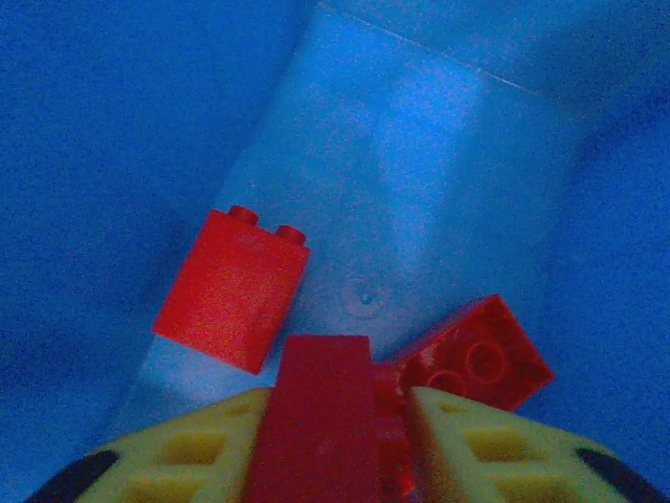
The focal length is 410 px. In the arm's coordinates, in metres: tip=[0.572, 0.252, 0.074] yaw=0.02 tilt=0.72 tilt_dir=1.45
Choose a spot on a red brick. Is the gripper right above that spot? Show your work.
Red brick: pixel (314, 377)
Spot straight below the gripper: (342, 408)
Offset right in the picture ≈ -0.008 m
Offset up in the picture ≈ 0.007 m
Picture right, in the arm's axes = (cos(yaw), sin(yaw)) = (cos(0.02), sin(0.02)) = (1.000, 0.020)
Picture up, in the arm's axes = (-sin(yaw), cos(yaw)) = (-0.020, 1.000)
Move = offset right × picture right + offset up × picture up = -0.008 × (1.000, 0.020) + 0.007 × (-0.020, 1.000) = (-0.008, 0.007) m
New position = tip + move = (0.572, 0.252) + (-0.008, 0.007) = (0.564, 0.259) m
Length of the move = √((-0.008)² + 0.007²) = 0.011 m
Lined up (within 0.02 m)? 0.011 < 0.02, so yes
